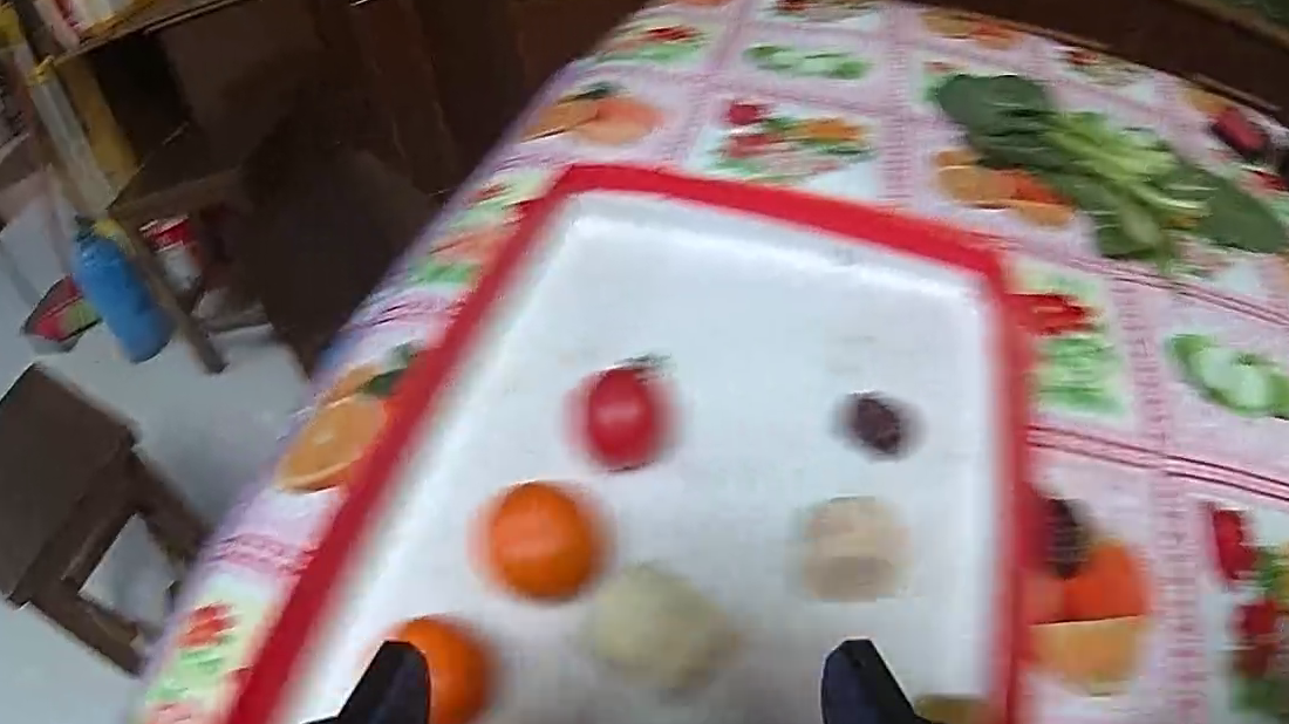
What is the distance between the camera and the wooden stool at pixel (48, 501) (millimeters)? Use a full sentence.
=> Looking through the camera, the wooden stool at pixel (48, 501) is about 625mm away.
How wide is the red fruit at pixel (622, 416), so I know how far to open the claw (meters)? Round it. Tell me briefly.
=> Width-wise, the red fruit at pixel (622, 416) comes in at 0.03m.
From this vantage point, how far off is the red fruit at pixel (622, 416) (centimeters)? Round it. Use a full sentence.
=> From the lens, the red fruit at pixel (622, 416) is about 22cm away.
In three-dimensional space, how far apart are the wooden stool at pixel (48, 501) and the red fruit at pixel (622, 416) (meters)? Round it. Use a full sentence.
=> The estimated distance from the red fruit at pixel (622, 416) to the wooden stool at pixel (48, 501) is 0.77m.
